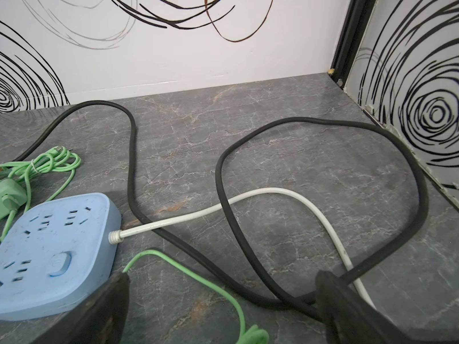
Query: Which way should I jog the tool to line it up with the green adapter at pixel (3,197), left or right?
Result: left
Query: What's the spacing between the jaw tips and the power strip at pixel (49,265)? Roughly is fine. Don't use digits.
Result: sixteen centimetres
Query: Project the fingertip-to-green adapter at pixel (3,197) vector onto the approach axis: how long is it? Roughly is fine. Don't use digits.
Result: eleven centimetres
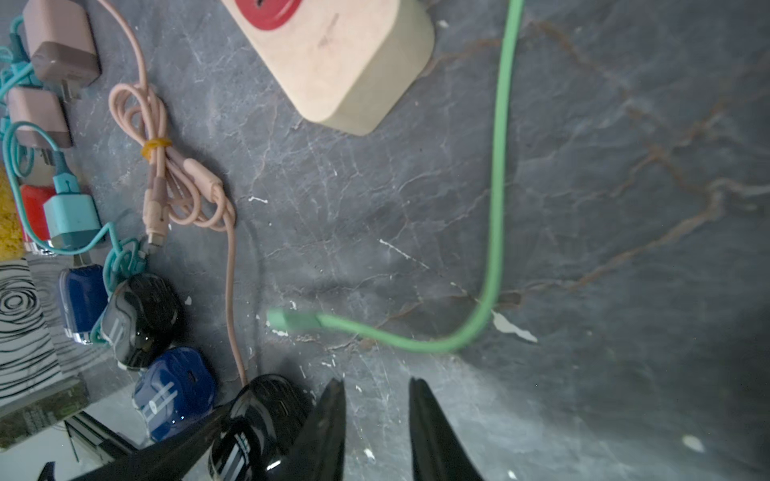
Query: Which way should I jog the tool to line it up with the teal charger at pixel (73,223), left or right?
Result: left
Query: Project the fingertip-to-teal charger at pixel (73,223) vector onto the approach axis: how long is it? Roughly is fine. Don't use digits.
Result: sixteen centimetres
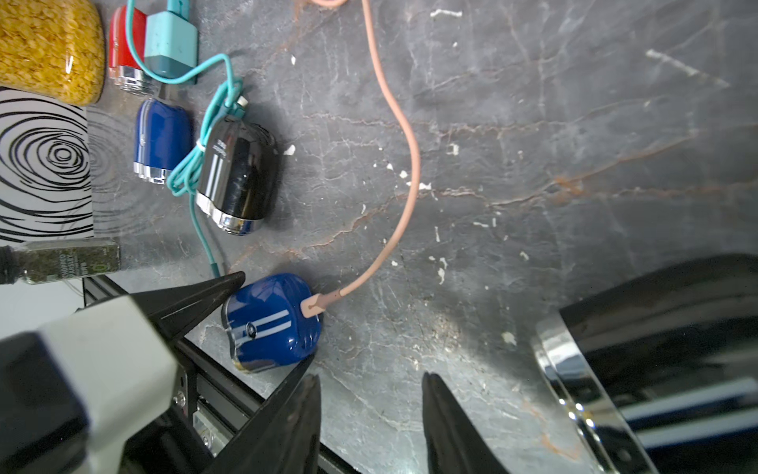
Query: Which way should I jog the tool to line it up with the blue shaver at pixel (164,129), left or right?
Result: left
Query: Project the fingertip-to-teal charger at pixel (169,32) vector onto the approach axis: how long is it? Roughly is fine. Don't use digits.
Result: twenty centimetres
